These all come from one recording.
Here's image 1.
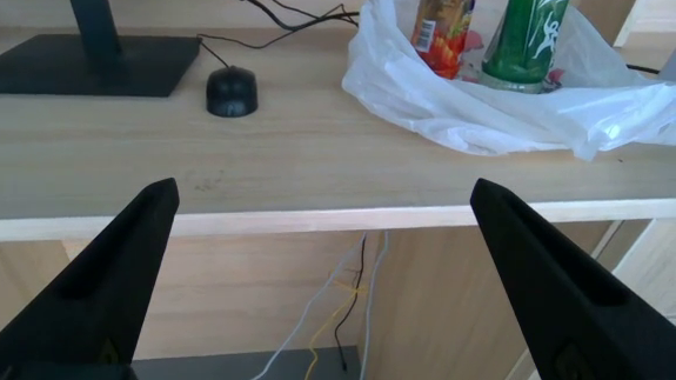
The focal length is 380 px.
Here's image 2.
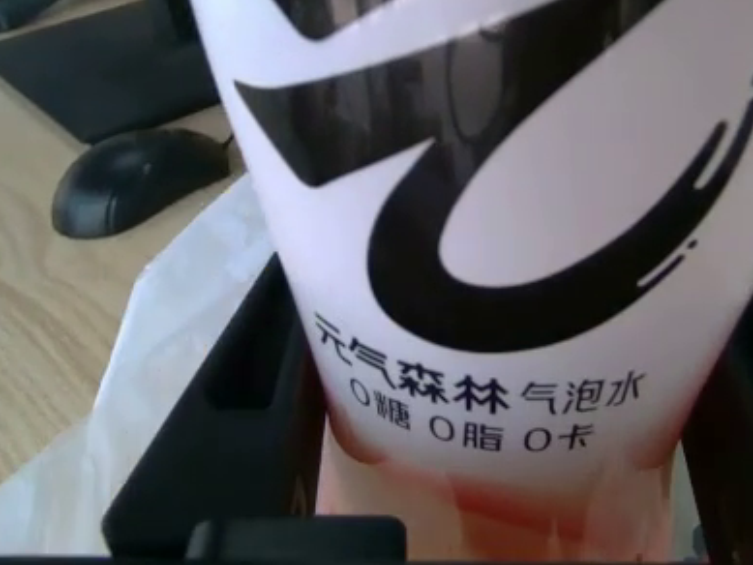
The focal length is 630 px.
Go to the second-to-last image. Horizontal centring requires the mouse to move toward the right.
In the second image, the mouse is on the left.
